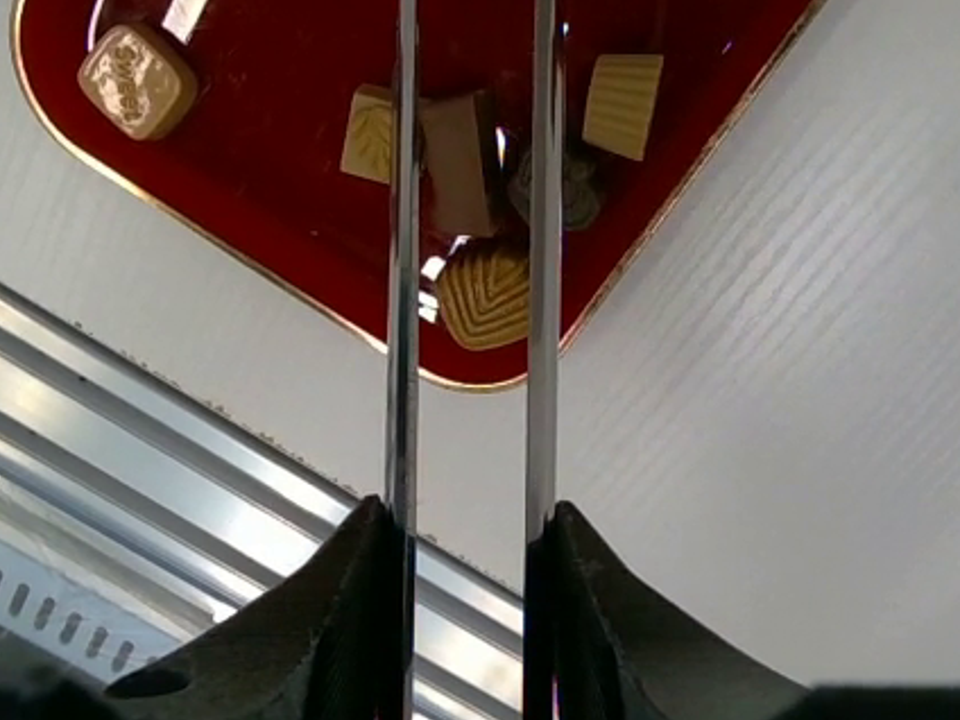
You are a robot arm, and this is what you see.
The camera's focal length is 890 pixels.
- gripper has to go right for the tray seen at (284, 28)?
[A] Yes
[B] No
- B
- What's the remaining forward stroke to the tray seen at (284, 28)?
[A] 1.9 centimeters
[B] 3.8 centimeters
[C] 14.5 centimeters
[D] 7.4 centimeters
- C
